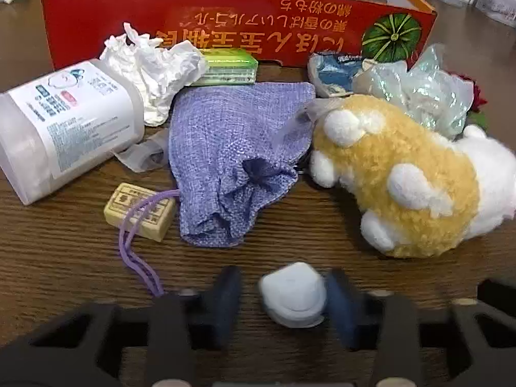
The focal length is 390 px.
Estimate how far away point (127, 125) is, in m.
0.20
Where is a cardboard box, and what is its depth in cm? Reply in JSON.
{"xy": [282, 1], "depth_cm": 27.0}
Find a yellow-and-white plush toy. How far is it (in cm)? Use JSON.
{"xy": [425, 192], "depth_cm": 16.2}
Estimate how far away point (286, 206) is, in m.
0.21
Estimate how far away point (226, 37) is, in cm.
28.4
